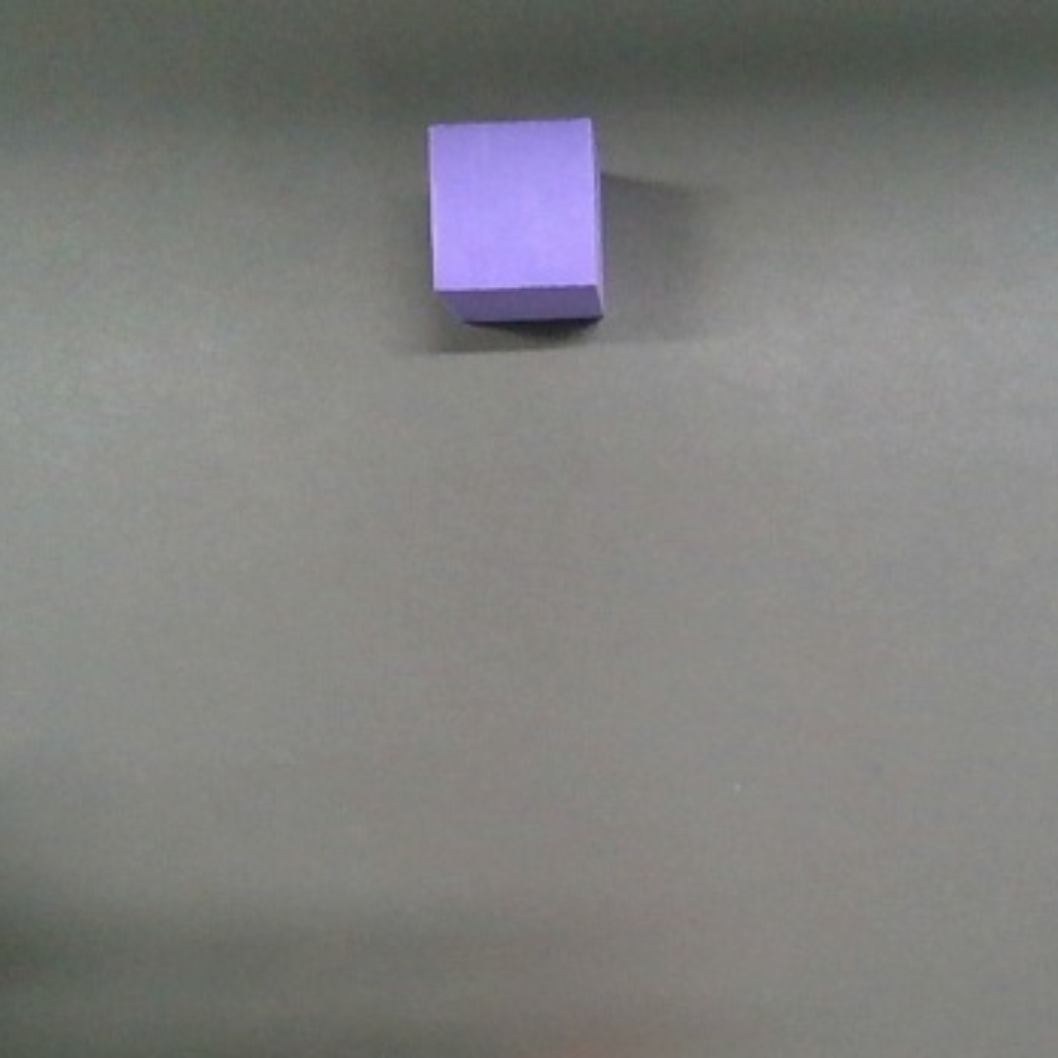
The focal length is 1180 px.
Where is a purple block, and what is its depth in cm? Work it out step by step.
Pixel: (516, 186)
Endpoints: (431, 225), (597, 218)
Span in pixels = sqrt((597 - 431)**2 + (225 - 218)**2) = 166 px
Actual span ~ 6.3 cm
Distance from the camera = focal length * actual span / span in pixels = 1180 * 6.3 / 166 = 44.8 cm
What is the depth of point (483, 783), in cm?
52.3
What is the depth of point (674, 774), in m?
0.520
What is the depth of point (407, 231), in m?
0.494
